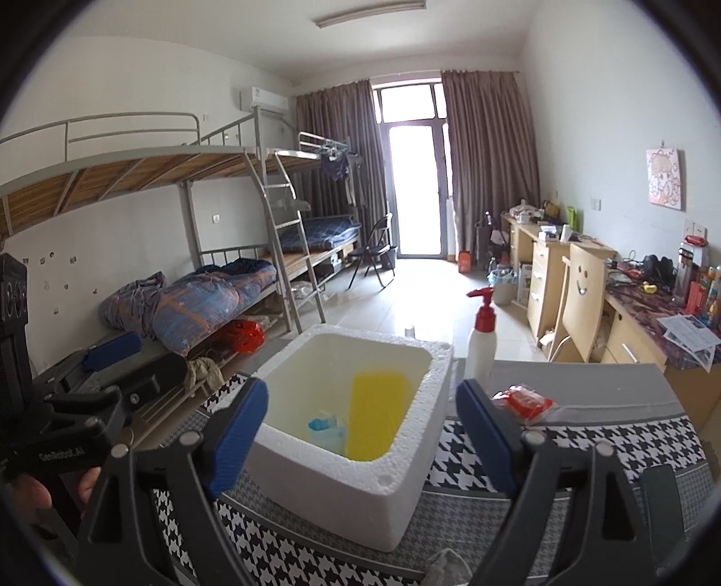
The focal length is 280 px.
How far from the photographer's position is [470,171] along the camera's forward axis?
307.3cm

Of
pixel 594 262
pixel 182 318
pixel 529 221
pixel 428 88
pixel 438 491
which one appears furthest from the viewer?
pixel 428 88

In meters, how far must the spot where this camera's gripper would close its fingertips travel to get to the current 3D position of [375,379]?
0.180

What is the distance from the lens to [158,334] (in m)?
1.147

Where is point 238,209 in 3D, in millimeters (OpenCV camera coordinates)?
(-1406, -1112, 2806)

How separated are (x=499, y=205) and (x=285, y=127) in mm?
3226

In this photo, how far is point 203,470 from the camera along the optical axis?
2.50 inches

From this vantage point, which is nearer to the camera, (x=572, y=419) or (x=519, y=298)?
(x=572, y=419)

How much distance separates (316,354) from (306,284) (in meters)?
2.306

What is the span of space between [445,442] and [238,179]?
3286 mm

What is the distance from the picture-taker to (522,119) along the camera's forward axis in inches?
98.63

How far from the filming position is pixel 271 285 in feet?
6.541

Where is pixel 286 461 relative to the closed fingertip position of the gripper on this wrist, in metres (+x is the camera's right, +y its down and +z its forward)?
(-0.053, 0.071, 0.037)

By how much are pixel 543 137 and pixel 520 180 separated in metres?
0.729

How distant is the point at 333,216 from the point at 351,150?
3.269 feet

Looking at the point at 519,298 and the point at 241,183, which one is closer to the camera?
the point at 519,298

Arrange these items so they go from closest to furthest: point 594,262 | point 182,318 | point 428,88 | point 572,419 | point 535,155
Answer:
point 572,419 < point 594,262 < point 182,318 < point 535,155 < point 428,88

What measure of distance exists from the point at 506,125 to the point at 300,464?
3.980 meters

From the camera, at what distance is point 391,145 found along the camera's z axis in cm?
340.4

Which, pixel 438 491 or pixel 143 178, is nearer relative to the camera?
pixel 438 491

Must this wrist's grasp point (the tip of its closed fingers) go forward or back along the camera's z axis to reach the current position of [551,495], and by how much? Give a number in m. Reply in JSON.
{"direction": "back", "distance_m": 0.082}

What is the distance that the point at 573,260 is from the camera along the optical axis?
0.961m

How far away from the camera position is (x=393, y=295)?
281.4 centimetres

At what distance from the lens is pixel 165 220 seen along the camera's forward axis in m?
1.922

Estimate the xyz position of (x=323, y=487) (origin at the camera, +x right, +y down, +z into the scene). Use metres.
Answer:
(-0.026, 0.126, 0.161)

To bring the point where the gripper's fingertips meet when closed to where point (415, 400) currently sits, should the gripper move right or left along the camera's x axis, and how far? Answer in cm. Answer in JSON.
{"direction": "right", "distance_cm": 4.2}

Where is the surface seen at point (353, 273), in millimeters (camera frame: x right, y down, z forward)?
(-107, -425, 3535)
